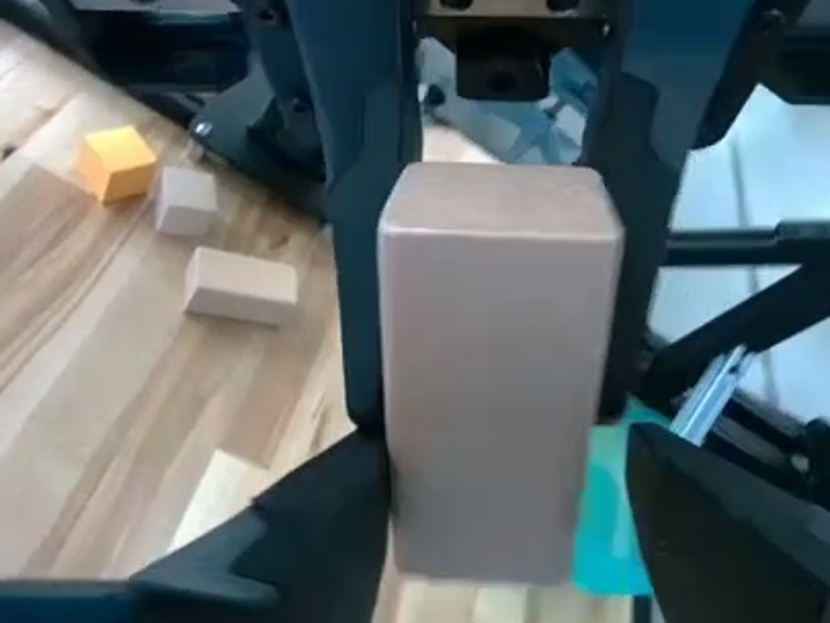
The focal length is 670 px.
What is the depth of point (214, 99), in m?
0.465
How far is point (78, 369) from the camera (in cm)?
35.3
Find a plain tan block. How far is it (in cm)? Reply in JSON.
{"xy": [501, 232], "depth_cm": 8.1}
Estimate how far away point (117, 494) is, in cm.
33.4
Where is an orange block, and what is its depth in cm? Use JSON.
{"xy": [117, 158], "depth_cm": 39.5}
